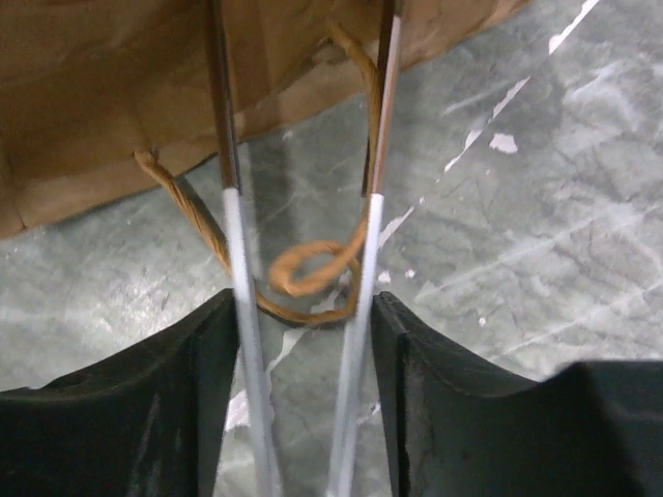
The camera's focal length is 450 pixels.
<question>Is the pointing axis of your fingers within 5 cm of the brown bag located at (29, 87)?</question>
<answer>Nope.</answer>
<question>Along the gripper's axis, how far is the brown bag ahead of the jaws?</question>
<answer>Approximately 5.9 cm.</answer>
